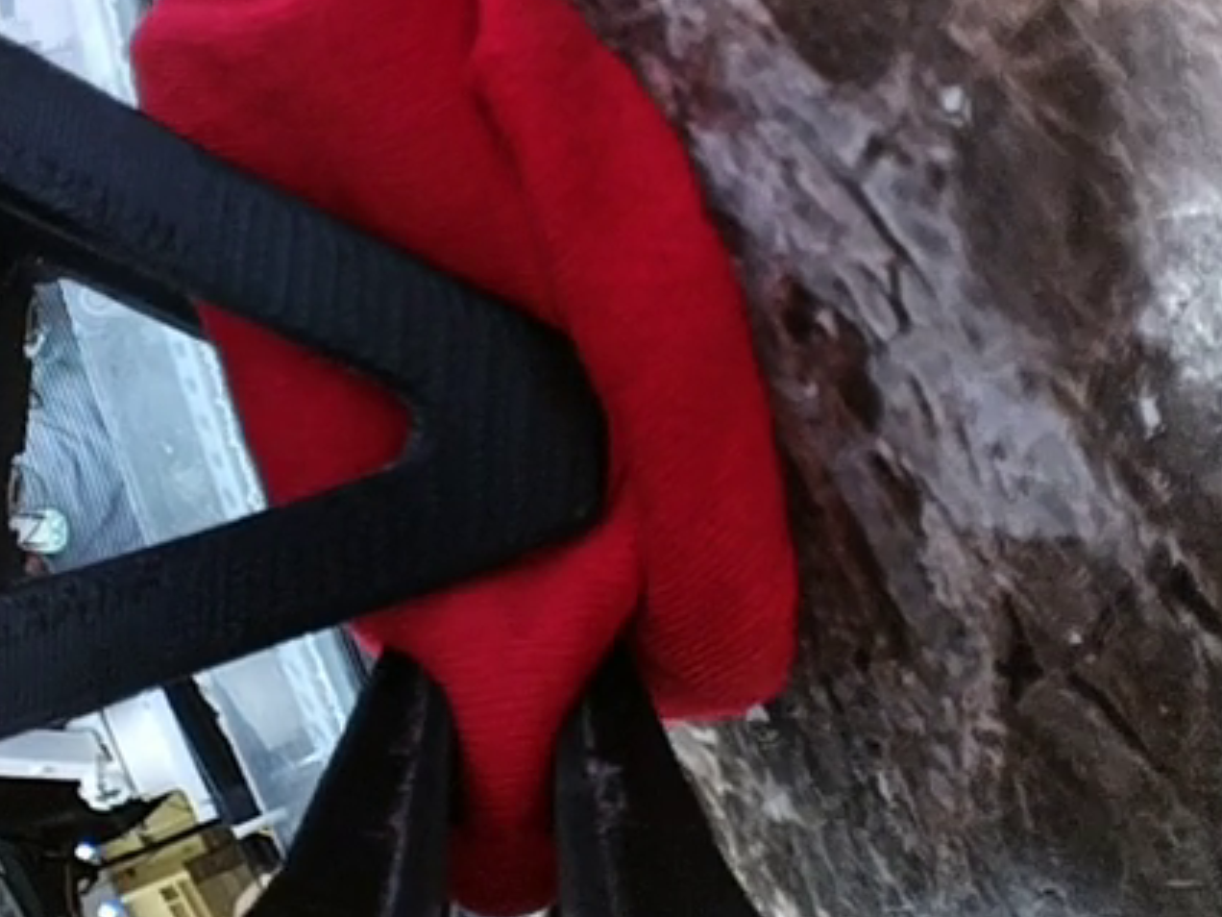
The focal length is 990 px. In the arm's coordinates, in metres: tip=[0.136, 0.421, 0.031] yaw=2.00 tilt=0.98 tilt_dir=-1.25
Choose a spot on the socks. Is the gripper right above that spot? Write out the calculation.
Socks: pixel (465, 116)
Going straight down, the gripper lands at: (681, 580)
Error right in the picture: about -0.013 m
Error up in the picture: about 0.043 m
Picture right, in the arm's axes = (cos(yaw), sin(yaw)) = (cos(2.00), sin(2.00)) = (-0.416, 0.909)
Picture up, in the arm's axes = (-sin(yaw), cos(yaw)) = (-0.909, -0.416)
Move = error right * picture right + error up * picture up = -0.013 * (-0.416, 0.909) + 0.043 * (-0.909, -0.416) = (-0.034, -0.030) m
Target = tip + move = (0.136, 0.421) + (-0.034, -0.030) = (0.102, 0.391) m
Distance to move = sqrt((-0.034)^2 + (-0.030)^2) = 0.045 m
Lined up (within 0.02 m)? 0.045 >= 0.02, so no
